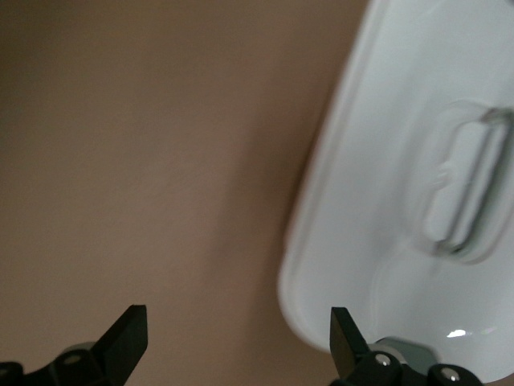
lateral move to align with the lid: right by 12.1 cm
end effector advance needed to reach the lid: 8.2 cm
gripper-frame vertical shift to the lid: up by 2.2 cm
